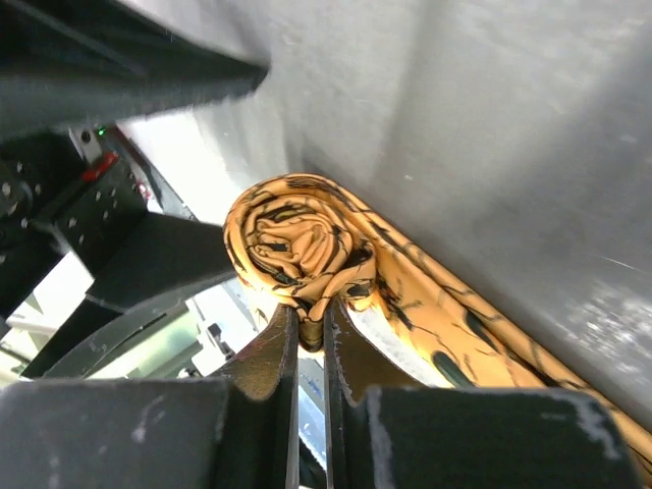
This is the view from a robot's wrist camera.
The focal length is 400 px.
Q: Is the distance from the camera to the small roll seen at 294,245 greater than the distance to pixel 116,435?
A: Yes
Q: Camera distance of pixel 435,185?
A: 10.3 cm
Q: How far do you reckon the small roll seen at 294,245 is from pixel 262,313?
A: 2.6 cm
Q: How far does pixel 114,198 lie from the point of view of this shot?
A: 19.7 cm
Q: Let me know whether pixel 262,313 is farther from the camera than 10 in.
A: No
